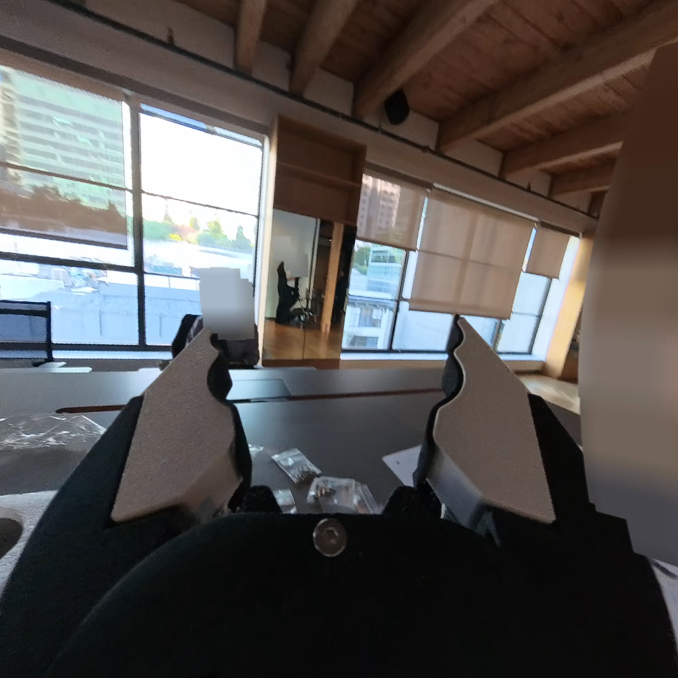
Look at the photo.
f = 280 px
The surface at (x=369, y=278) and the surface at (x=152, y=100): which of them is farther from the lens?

The surface at (x=369, y=278)

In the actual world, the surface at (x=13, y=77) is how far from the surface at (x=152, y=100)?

Roughly 3.3 feet

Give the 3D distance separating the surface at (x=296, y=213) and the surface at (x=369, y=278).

Roughly 5.0 feet

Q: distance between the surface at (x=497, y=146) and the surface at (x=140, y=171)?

Roughly 14.5 feet

